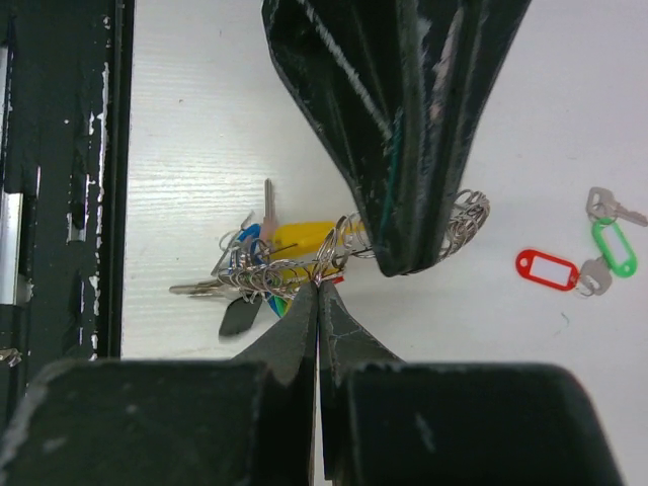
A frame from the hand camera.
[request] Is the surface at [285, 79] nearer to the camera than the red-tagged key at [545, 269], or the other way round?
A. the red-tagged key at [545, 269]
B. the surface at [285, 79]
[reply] B.
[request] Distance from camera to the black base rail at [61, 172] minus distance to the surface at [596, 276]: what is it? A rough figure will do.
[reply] -4 cm
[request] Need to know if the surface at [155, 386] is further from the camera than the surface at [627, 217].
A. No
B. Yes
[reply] A.
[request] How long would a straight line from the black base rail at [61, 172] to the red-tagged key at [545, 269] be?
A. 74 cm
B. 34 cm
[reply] B.
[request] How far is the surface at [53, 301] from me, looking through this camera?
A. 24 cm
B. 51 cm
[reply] A.
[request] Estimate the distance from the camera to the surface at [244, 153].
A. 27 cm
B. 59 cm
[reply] A.
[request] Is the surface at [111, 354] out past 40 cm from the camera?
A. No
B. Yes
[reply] A.
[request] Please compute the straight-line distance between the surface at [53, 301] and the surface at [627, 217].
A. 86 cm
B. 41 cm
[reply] B.
